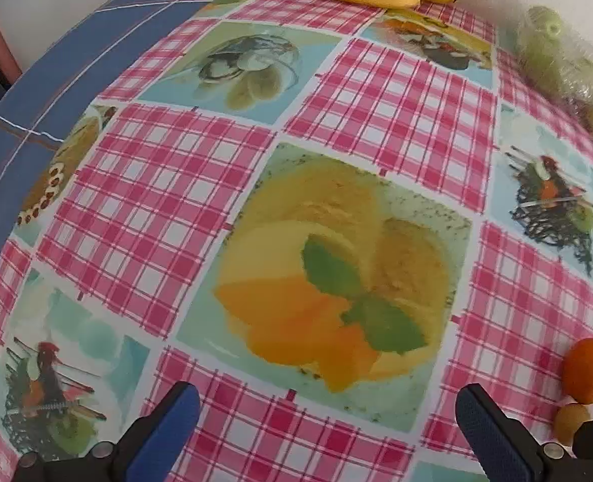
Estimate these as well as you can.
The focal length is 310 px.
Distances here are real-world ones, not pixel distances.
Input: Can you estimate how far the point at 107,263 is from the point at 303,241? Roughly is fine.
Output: Just about 11 cm.
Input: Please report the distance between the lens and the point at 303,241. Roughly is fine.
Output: Approximately 15 cm.
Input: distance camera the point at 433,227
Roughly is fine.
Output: I'd estimate 15 cm.
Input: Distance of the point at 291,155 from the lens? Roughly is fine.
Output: Its depth is about 17 cm.
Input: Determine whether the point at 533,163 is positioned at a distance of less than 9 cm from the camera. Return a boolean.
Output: False
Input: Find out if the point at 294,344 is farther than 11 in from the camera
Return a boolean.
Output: False
